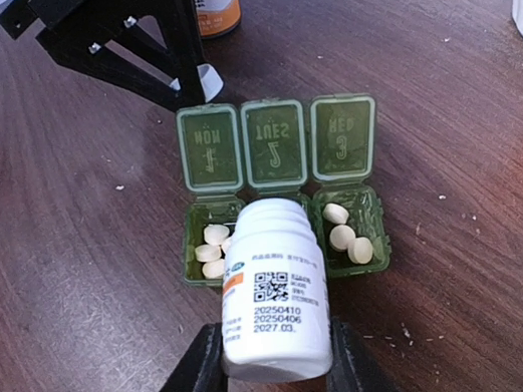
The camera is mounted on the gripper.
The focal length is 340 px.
Depth estimate for the white bottle at (274, 285), please. Give it in cm. A rough figure will do. Spell it out.

Nine centimetres

Looking at the white bottle at (274, 285), how wide is it, in cm? A rough figure will do. Spell it out.

Three centimetres

